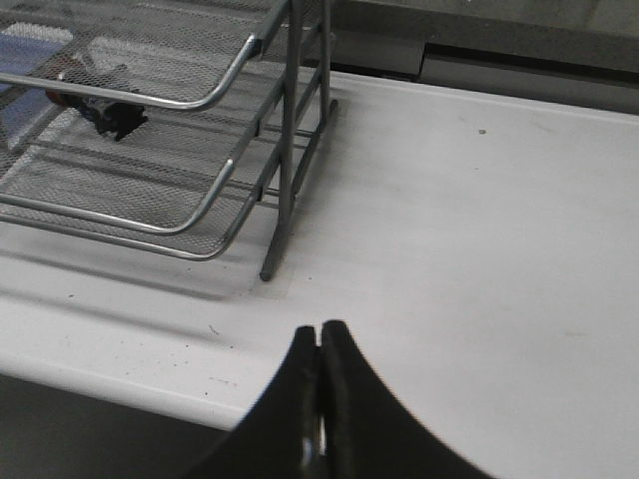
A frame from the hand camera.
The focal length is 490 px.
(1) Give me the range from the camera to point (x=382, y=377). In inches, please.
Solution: 13.9 inches
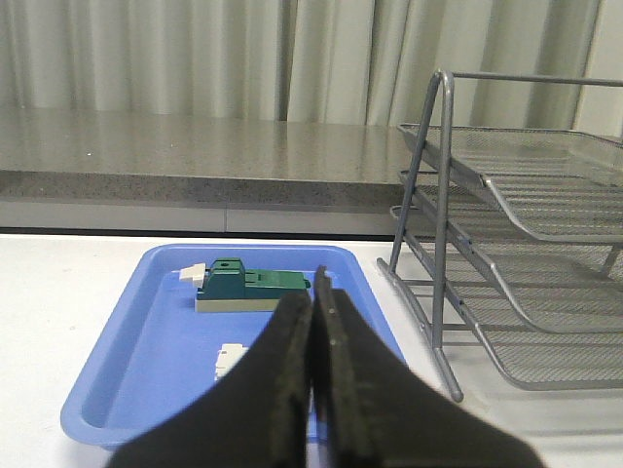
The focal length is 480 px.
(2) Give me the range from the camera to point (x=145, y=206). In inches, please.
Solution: 27.7 inches
